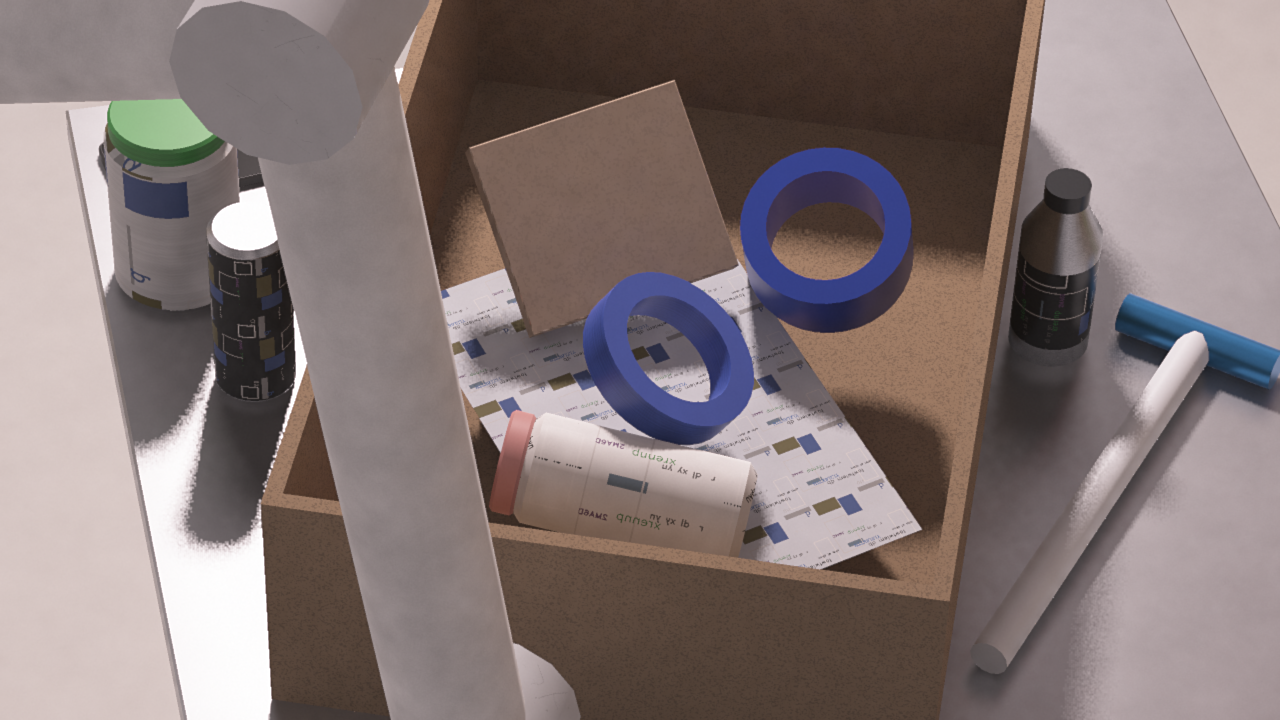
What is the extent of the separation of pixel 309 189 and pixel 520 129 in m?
0.907

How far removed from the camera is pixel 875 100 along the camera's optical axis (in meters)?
2.875

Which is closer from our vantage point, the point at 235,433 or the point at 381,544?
the point at 381,544

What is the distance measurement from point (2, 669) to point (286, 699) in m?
1.295

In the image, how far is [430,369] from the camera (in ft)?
6.813

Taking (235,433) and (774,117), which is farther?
(774,117)

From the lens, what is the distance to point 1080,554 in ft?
8.506

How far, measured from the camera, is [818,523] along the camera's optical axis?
256.2 centimetres

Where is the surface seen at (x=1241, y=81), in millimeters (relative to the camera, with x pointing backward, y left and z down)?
(-4385, -637, -295)

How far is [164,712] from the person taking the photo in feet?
12.184

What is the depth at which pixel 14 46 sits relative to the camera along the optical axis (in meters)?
2.014

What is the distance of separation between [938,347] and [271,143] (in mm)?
877

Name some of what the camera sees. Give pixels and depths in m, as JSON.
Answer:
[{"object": "jar", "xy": [164, 199], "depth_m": 2.672}, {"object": "hammer", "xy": [1121, 458], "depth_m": 2.638}]

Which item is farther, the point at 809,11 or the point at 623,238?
the point at 809,11

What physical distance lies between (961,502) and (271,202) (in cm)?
55.6

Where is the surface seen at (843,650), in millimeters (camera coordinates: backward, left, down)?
(-2391, -117, 168)

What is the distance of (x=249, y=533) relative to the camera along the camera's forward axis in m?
2.605

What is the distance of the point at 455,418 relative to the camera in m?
2.113
